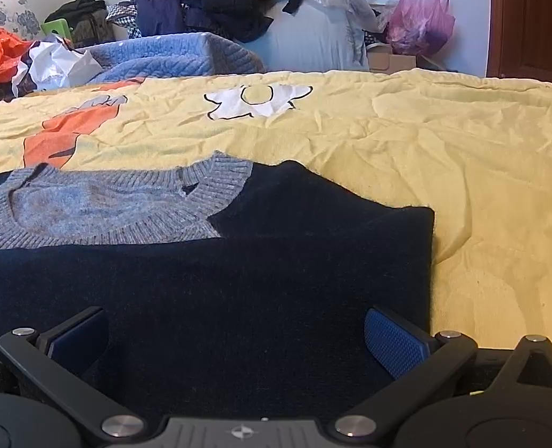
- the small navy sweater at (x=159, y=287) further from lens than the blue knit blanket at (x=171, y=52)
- No
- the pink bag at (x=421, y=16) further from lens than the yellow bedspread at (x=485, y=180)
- Yes
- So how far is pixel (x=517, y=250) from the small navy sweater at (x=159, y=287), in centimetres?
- Roughly 17.0cm
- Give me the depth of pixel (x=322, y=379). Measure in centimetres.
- Roughly 13.0cm
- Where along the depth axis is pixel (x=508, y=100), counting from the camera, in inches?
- Roughly 12.9in
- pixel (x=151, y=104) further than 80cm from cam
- No
